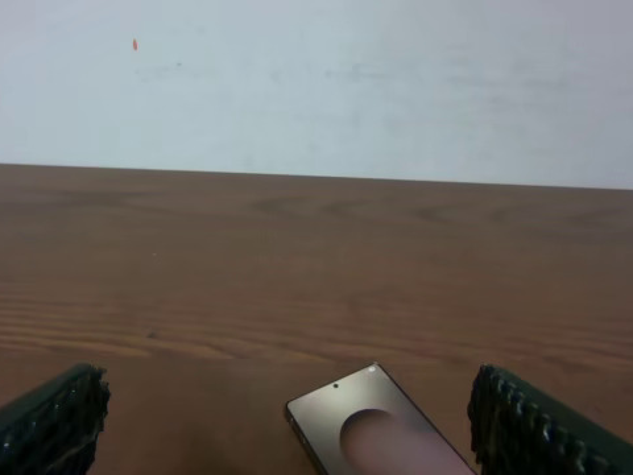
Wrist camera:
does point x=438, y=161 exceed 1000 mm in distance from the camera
no

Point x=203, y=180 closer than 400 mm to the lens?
no

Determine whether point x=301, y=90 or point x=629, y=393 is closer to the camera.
Point x=629, y=393.

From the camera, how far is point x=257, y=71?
Around 573 mm.

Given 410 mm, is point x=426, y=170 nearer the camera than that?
no

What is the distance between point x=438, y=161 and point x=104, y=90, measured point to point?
Somewhere around 488 mm.

